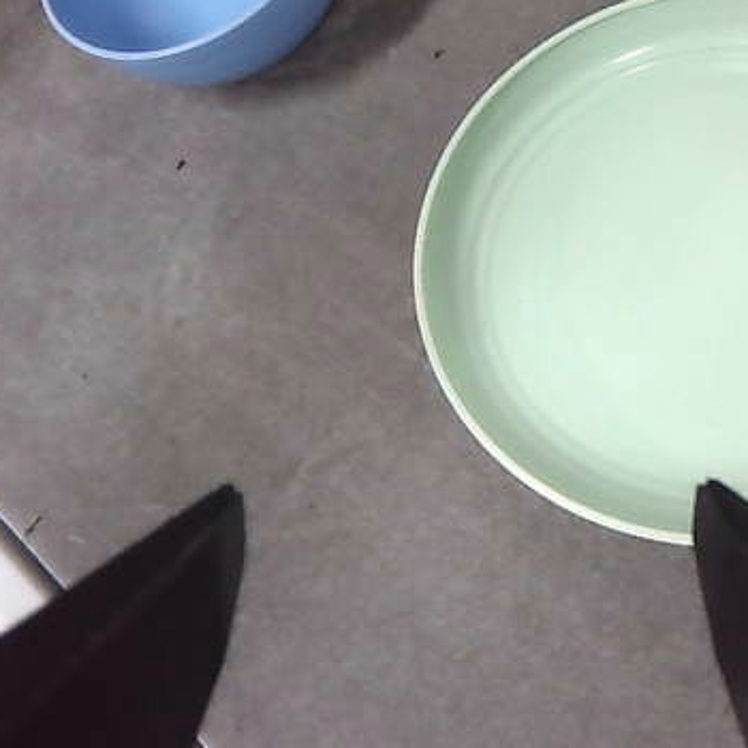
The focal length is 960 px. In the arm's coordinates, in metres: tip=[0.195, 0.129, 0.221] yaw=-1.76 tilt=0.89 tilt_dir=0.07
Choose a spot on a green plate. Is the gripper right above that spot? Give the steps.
Green plate: at (736, 234)
Spot straight below the gripper: (664, 671)
Error right in the image ≈ 0.038 m
Error up in the image ≈ 0.140 m
Image right, in the arm's axes = (cos(yaw), sin(yaw)) = (cos(-1.76), sin(-1.76)) = (-0.188, -0.982)
Image up, in the arm's axes = (-sin(yaw), cos(yaw)) = (0.982, -0.188)
Move = error right * image right + error up * image up = 0.038 * (-0.188, -0.982) + 0.140 * (0.982, -0.188) = (0.130, -0.064) m
New position = tip + move = (0.195, 0.129) + (0.130, -0.064) = (0.325, 0.065) m
Length of the move = sqrt(0.130^2 + (-0.064)^2) = 0.145 m
Lined up (within 0.02 m)? 0.145 >= 0.02, so no
